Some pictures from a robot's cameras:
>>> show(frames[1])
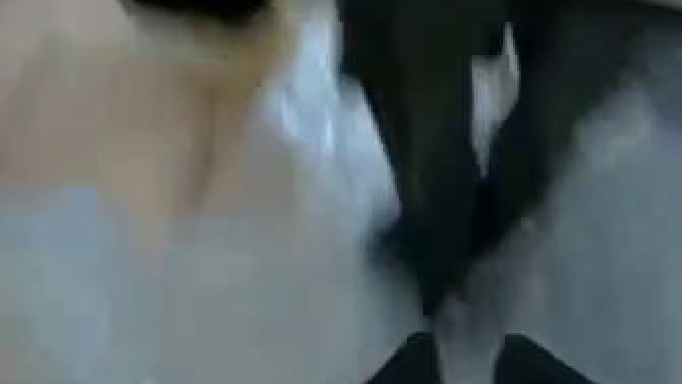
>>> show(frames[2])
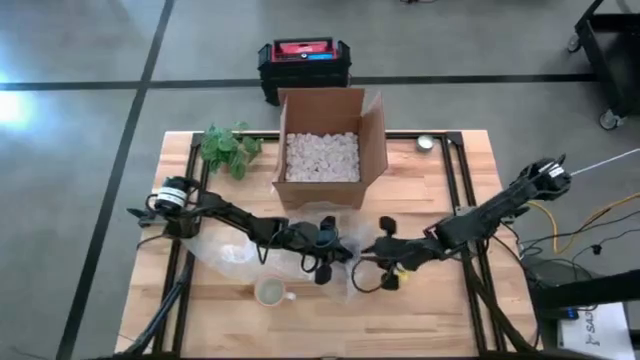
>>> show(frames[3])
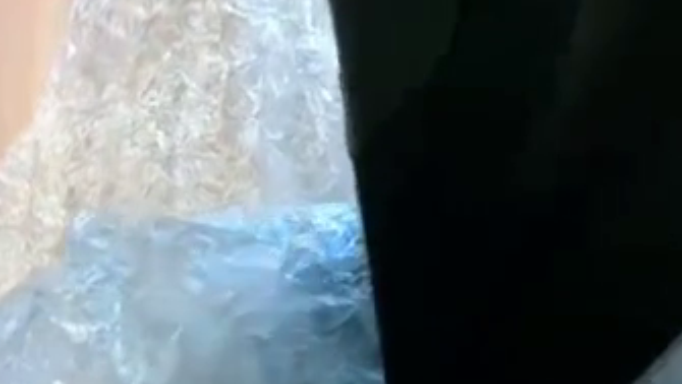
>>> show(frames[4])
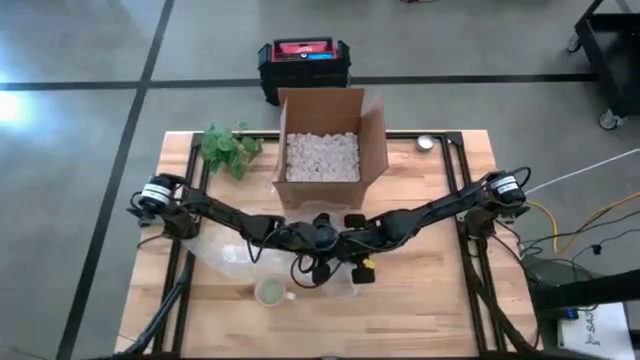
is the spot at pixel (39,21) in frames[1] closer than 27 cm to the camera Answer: Nope.
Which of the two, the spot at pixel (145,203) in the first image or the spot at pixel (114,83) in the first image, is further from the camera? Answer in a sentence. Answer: Depth comparison of the spot at pixel (145,203) in the first image and the spot at pixel (114,83) in the first image: the farther is the spot at pixel (114,83) in the first image.
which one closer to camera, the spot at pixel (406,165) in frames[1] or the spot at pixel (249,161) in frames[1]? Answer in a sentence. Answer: When the spot at pixel (406,165) in frames[1] and the spot at pixel (249,161) in frames[1] are compared by distance to the camera, the closer is the spot at pixel (406,165) in frames[1].
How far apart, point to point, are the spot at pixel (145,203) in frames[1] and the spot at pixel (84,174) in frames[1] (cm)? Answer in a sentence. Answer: A straight line from the spot at pixel (145,203) in frames[1] to the spot at pixel (84,174) in frames[1] would be 3.3 cm long.
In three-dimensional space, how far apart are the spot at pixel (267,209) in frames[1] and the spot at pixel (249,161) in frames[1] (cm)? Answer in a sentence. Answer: The distance of the spot at pixel (267,209) in frames[1] from the spot at pixel (249,161) in frames[1] is about 2.9 cm.
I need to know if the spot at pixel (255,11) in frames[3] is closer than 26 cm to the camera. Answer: Yep.
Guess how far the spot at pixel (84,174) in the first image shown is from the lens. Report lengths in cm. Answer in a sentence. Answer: The distance between the lens and the spot at pixel (84,174) in the first image shown is 29.9 cm.
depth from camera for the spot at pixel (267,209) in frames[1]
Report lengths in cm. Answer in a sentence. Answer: The distance from the camera to the spot at pixel (267,209) in frames[1] is 28.3 cm.
